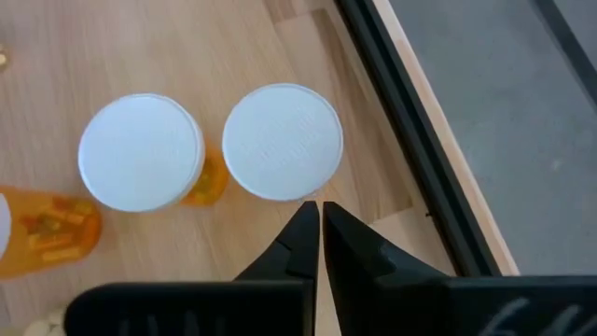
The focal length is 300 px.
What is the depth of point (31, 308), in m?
0.16
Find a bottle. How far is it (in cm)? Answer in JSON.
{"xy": [50, 222], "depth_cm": 15.9}
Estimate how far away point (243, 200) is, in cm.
17.4
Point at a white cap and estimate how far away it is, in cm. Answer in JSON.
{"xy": [283, 129], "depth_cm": 11.3}
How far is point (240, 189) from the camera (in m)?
0.17
